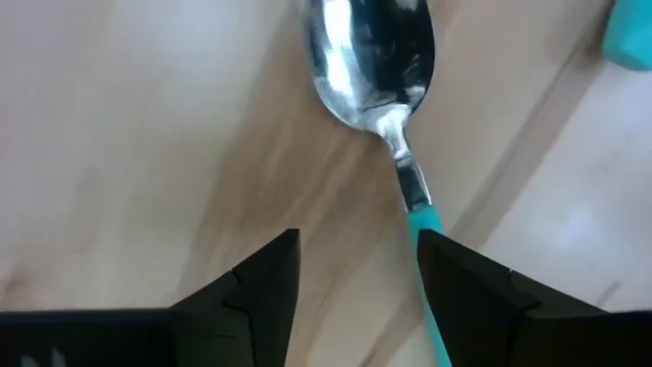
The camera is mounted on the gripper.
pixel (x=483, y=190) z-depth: 12.6 cm
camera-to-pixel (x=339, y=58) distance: 9.7 cm
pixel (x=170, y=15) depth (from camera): 9.7 cm
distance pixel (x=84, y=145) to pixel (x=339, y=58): 8.5 cm
